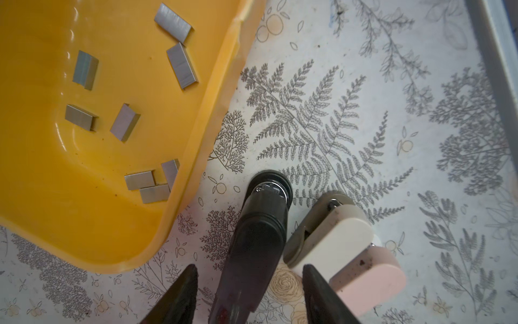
**Which horizontal side of the yellow tray at x=69, y=205 does the robot's hand occupy in the photo?
A) right B) left**
A

**Is the stapler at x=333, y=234 currently positioned left of the claw?
A) No B) Yes**
A

